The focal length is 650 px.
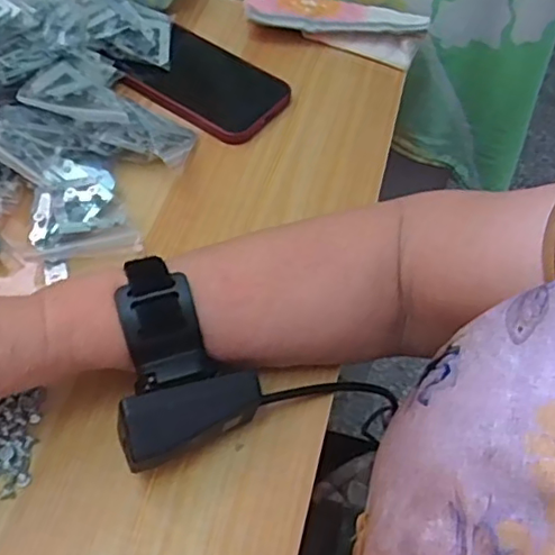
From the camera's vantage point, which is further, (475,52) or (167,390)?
(475,52)

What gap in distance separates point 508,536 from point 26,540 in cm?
22.5

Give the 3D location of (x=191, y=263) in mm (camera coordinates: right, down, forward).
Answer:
(-44, -7, 330)

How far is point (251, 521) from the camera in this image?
12.82 inches

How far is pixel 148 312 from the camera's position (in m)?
0.309

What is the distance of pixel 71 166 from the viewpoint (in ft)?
1.378

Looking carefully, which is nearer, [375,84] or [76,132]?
[76,132]

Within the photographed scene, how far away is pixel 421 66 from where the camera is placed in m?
0.593

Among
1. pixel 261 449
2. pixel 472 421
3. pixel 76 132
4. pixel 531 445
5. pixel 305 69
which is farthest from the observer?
pixel 305 69

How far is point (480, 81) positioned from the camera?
1.978ft

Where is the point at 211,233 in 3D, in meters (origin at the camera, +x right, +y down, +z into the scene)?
(-0.045, -0.030, 0.438)

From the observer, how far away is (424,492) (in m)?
0.223

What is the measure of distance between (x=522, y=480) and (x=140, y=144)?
1.089 ft

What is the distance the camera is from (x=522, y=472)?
201 millimetres

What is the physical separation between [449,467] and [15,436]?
226 millimetres

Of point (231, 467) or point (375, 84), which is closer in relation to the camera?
point (231, 467)

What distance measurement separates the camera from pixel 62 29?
0.445 metres

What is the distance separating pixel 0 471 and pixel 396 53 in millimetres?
421

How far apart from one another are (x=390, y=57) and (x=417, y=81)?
0.263 ft

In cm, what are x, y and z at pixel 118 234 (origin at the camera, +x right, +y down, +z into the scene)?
(-9.9, -2.7, 40.5)

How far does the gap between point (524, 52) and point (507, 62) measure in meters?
0.022

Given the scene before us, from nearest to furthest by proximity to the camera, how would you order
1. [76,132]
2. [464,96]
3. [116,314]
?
[116,314] → [76,132] → [464,96]

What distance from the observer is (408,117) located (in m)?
0.634
